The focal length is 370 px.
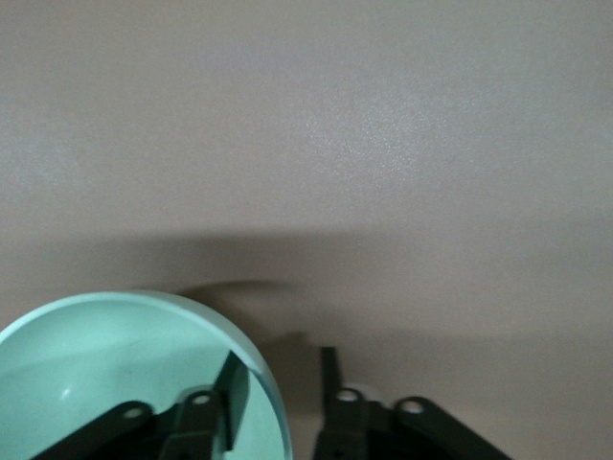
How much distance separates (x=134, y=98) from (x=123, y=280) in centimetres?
9.2

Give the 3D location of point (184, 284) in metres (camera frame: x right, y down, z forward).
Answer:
(-0.064, 0.027, 0.190)

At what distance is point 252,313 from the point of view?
190 millimetres

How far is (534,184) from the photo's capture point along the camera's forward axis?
179mm

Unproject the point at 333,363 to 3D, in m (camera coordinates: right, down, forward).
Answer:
(0.010, 0.051, 0.144)

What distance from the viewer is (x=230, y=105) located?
0.592ft

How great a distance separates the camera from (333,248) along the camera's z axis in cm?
18.5

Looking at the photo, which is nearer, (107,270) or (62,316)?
(62,316)

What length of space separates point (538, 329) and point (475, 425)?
60 mm

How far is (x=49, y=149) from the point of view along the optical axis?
0.608ft

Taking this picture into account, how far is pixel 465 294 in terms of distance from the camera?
0.608 feet

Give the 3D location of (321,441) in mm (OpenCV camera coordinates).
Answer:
(3, 51, 90)

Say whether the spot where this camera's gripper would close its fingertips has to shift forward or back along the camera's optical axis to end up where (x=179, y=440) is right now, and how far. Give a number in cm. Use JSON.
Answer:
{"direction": "back", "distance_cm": 7.3}

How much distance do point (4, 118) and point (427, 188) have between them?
8.43 inches

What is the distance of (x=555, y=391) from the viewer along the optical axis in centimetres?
18.9

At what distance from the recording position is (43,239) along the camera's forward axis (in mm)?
190

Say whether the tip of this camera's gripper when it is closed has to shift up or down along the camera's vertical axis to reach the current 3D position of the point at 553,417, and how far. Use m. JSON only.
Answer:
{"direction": "down", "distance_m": 0.036}

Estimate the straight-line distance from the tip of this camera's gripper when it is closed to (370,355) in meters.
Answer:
0.050

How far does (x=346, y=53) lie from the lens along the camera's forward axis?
0.176 metres

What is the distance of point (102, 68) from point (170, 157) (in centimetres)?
5.4

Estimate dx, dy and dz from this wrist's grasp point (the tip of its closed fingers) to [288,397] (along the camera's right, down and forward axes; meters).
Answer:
(0.000, 0.027, 0.030)

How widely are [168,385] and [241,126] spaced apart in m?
0.138

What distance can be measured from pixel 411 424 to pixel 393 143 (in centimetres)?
12.4
